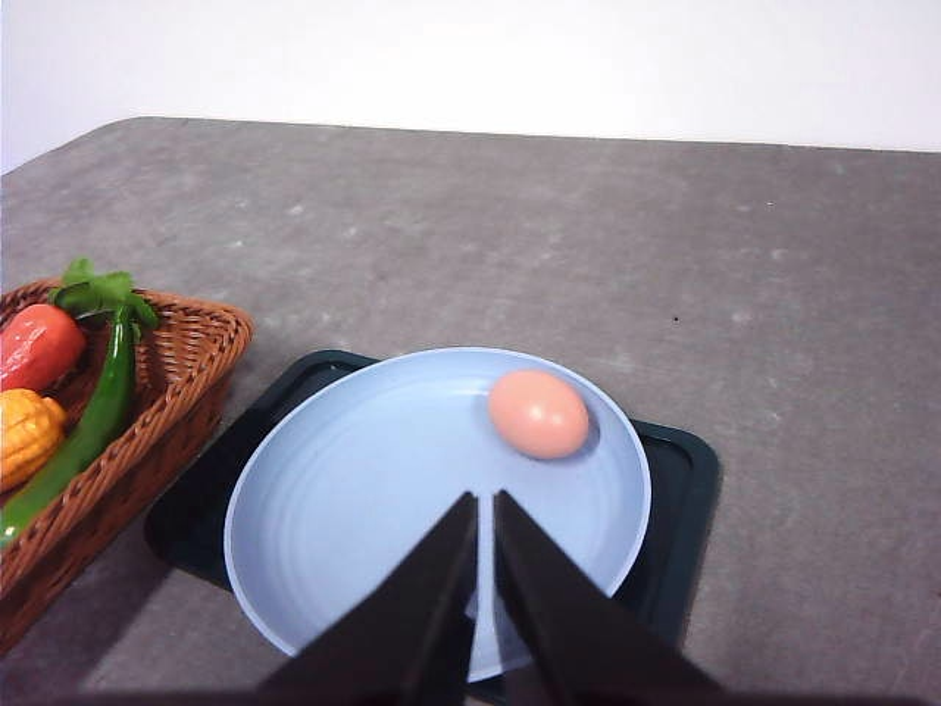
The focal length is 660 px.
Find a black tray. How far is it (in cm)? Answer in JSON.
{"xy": [184, 522], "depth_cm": 34.3}
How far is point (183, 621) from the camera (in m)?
0.307
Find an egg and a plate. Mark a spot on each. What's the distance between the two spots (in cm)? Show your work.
Egg: pixel (537, 411), depth ≈ 33.0 cm
Plate: pixel (360, 469), depth ≈ 35.6 cm
Difference in the image plane ≈ 9.8 cm
Depth difference = 35.6 − 33.0 = 2.6 cm
Total distance = √(difference in the image plane² + depth difference²) = √(9.8² + 2.6²) = 10.1 cm
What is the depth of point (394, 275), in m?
0.521
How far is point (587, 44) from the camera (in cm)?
63.4
